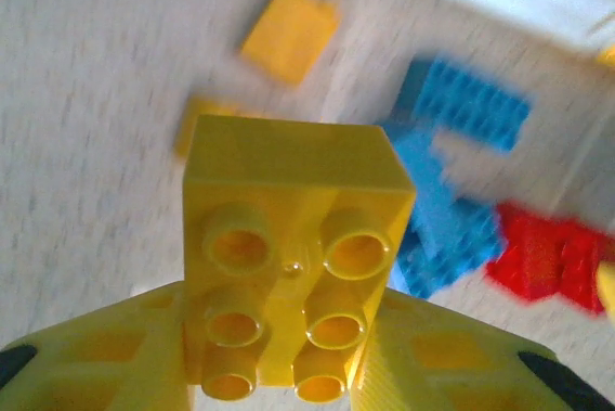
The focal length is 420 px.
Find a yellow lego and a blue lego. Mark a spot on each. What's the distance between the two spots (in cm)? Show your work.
Yellow lego: at (298, 23), depth ≈ 18.5 cm
Blue lego: at (443, 93), depth ≈ 20.3 cm
Difference in the image plane ≈ 7.7 cm
Depth difference = 20.3 - 18.5 = 1.8 cm
Total distance = √(difference in the image plane² + depth difference²) = √(7.7² + 1.8²) = 7.9 cm
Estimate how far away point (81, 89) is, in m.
0.184
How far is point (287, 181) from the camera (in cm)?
6.4
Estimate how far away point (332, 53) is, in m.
0.207
